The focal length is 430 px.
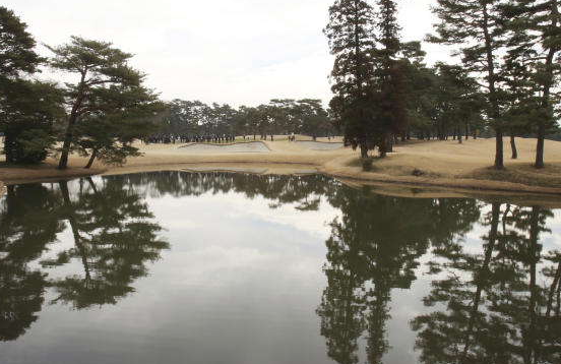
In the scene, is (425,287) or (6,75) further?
(6,75)

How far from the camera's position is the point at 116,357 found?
7487mm

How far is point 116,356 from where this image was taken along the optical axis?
7.52 meters

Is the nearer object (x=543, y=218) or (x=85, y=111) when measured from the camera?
(x=543, y=218)

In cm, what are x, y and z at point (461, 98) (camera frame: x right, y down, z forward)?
(1323, -610, 3184)

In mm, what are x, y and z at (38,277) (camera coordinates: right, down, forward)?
(-6799, 2669, 11731)

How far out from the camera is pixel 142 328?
864 centimetres

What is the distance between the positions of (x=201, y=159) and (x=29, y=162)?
2107 centimetres

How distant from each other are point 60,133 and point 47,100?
10.1ft

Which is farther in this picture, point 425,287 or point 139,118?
point 139,118

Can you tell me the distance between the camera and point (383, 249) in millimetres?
14923

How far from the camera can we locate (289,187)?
3350cm

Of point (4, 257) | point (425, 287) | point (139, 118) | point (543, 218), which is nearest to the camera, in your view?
point (425, 287)

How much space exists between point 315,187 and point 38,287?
24231 mm

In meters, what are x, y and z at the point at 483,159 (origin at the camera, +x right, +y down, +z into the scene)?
(18.19, -2.02, 39.11)

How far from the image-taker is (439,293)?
10.8 meters

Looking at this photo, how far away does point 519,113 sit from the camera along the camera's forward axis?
1107 inches

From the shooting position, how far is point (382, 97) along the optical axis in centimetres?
3666

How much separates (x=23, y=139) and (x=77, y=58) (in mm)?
8369

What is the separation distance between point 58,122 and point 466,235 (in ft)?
121

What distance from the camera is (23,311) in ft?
30.8

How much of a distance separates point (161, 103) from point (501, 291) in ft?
114

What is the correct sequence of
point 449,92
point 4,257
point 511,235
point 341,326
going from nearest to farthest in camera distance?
1. point 341,326
2. point 4,257
3. point 511,235
4. point 449,92
